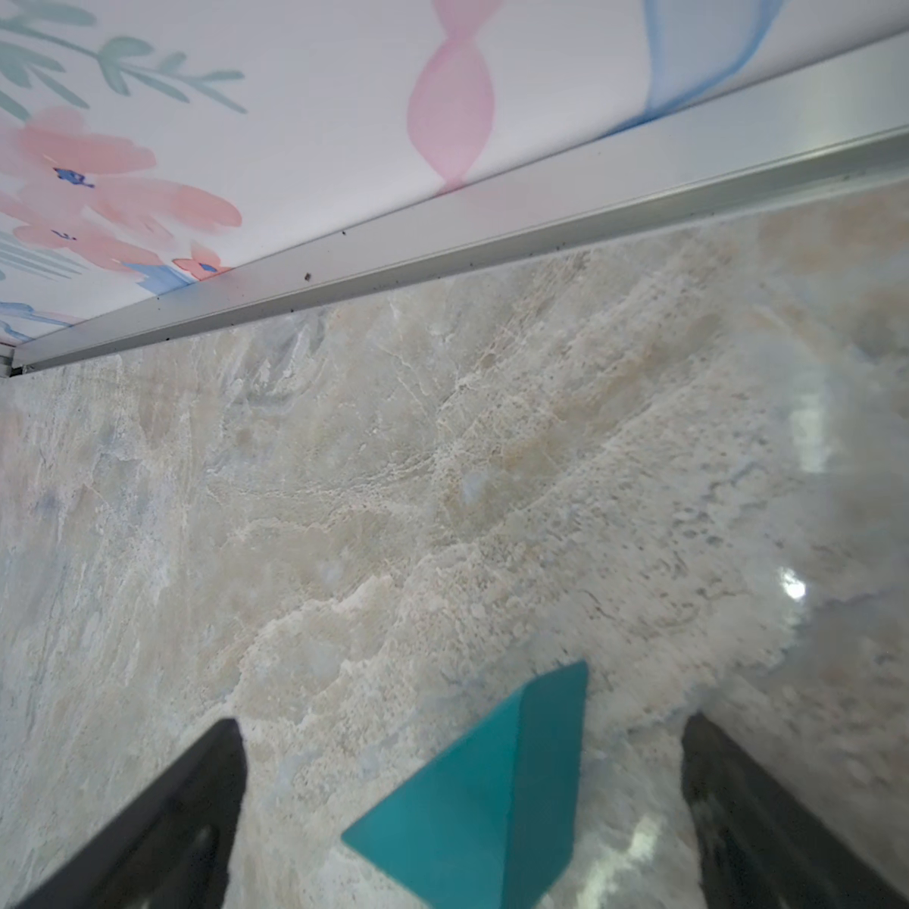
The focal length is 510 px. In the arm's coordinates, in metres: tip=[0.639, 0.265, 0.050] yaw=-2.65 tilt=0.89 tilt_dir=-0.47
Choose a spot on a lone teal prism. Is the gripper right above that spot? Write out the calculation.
Lone teal prism: at (483, 803)
Going straight down, the gripper lands at: (474, 745)
Error right in the image ~ 0.002 m
Error up in the image ~ -0.008 m
Image right, in the arm's axes = (cos(yaw), sin(yaw)) = (cos(-2.65), sin(-2.65)) = (-0.882, -0.472)
Image up, in the arm's axes = (-sin(yaw), cos(yaw)) = (0.472, -0.882)
Move = error right * image right + error up * image up = 0.002 * (-0.882, -0.472) + (-0.008) * (0.472, -0.882) = (-0.006, 0.006) m
Goal = tip + move = (0.639, 0.265) + (-0.006, 0.006) = (0.633, 0.271) m
Distance to move = sqrt((-0.006)**2 + 0.006**2) = 0.008 m
Lined up (within 0.02 m)? 0.008 < 0.02, so yes
